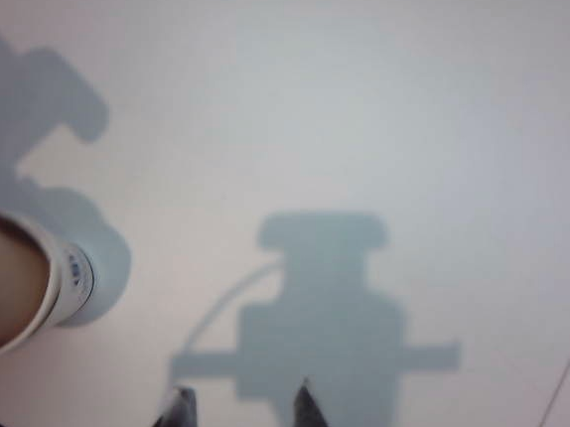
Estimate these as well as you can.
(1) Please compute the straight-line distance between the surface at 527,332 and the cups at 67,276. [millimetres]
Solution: Approximately 317 millimeters.
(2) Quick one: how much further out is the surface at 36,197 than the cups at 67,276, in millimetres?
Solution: Approximately 78 millimeters.
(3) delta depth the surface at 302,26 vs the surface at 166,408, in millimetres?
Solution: Approximately 50 millimeters.
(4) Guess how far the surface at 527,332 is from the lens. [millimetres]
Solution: Approximately 337 millimeters.
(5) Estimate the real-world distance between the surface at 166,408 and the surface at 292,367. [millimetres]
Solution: Approximately 89 millimeters.
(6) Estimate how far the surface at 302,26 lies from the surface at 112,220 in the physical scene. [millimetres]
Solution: Approximately 208 millimeters.
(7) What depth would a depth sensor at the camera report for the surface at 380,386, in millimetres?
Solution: Approximately 324 millimeters.
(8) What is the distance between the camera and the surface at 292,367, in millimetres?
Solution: Approximately 321 millimeters.
